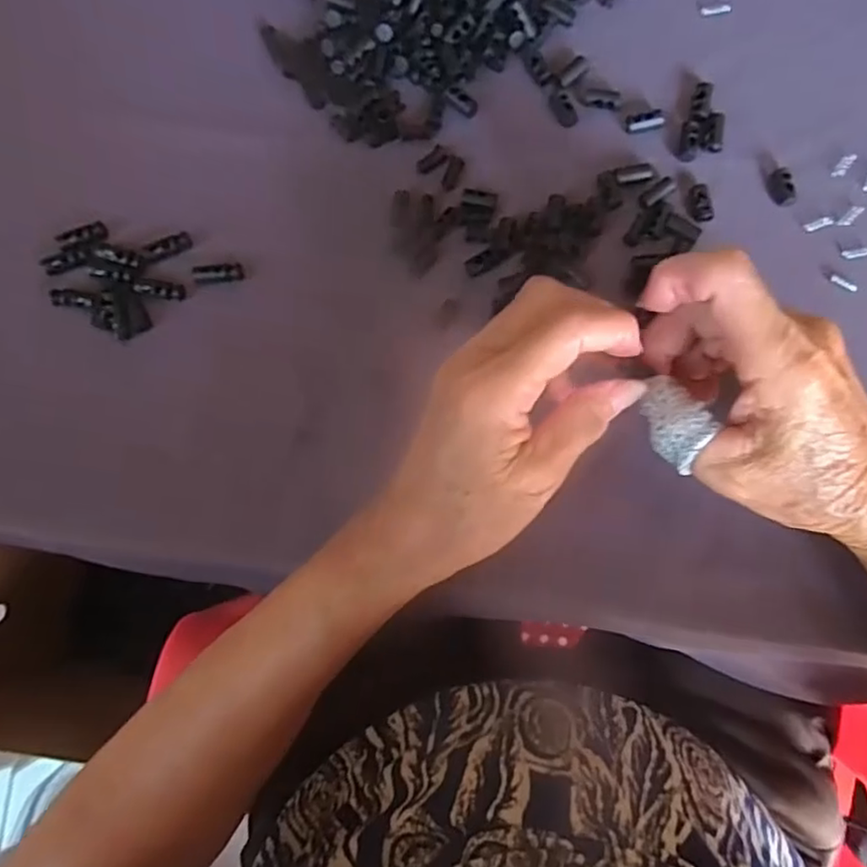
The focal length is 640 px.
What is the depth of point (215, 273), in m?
0.34
